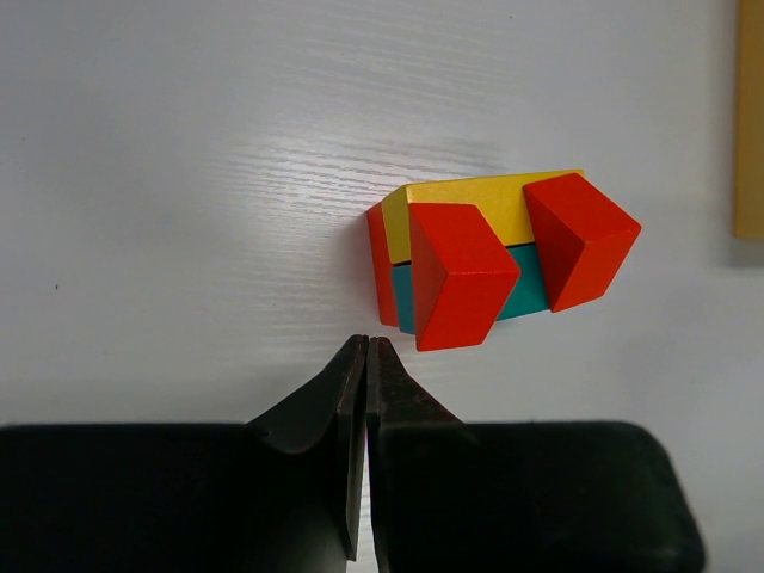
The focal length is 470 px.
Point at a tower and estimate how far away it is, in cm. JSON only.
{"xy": [496, 263], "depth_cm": 13.8}
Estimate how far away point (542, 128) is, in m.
0.228
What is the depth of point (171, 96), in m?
0.172
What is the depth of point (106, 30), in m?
0.165
